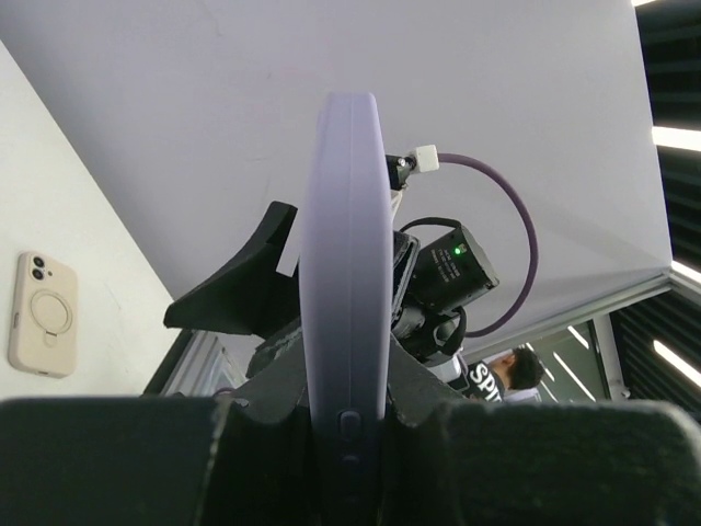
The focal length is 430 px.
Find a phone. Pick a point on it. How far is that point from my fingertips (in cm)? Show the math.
Where the fingertips would meet: pixel (348, 319), depth: about 14.9 cm
Phone: pixel (44, 318), depth: about 49.3 cm
Ahead = object depth - fingertip depth = 49.3 - 14.9 = 34.4 cm
Right of the fingertips: about -35.6 cm
Down from the fingertips: about 3.9 cm
Straight-line distance = sqrt(ahead^2 + right^2 + down^2) = sqrt(34.4^2 + (-35.6)^2 + 3.9^2) = 49.7 cm
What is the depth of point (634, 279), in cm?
88.0
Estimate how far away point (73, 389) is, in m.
0.505
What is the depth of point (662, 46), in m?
2.162
